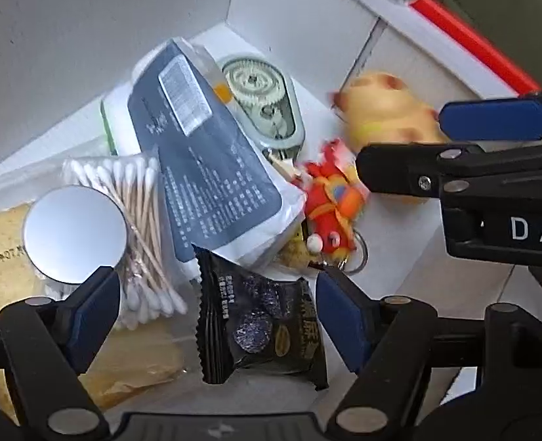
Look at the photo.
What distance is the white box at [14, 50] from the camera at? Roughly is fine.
18 centimetres
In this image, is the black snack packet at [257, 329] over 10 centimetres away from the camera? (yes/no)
Yes
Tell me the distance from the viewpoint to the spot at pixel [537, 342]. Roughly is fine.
8 centimetres
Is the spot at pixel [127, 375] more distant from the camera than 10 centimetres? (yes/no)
Yes
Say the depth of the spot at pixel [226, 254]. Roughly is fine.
21 centimetres
